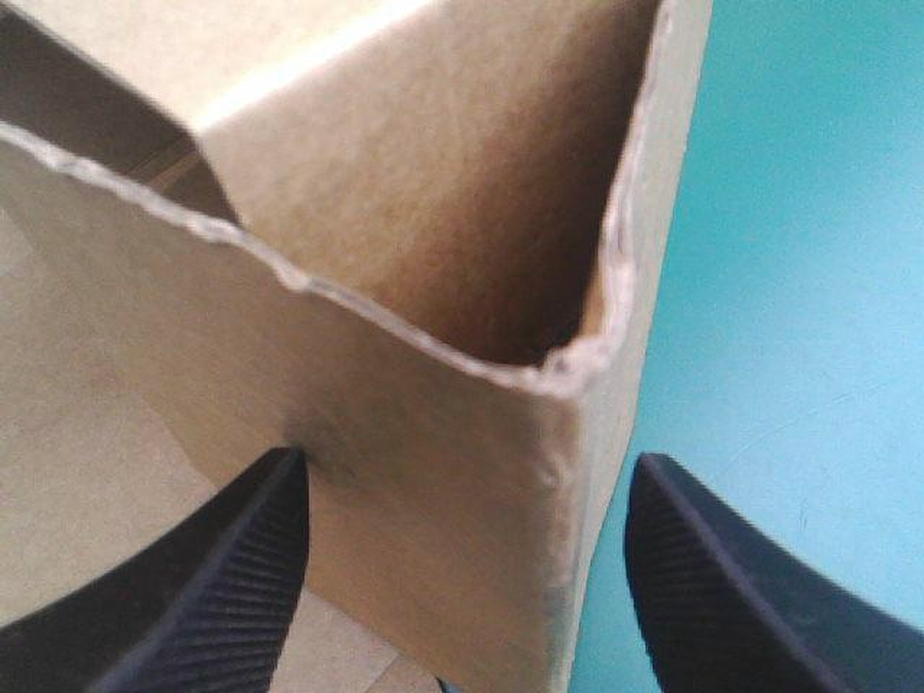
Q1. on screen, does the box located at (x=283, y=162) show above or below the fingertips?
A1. The box located at (x=283, y=162) appears above the fingertips in the image.

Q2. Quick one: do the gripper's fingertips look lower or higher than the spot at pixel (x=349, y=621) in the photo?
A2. In the photo, the gripper's fingertips appear higher than the spot at pixel (x=349, y=621).

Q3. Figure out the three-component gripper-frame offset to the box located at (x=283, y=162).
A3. It's 2 centimeters left, 6 centimeters up and 2 centimeters back.

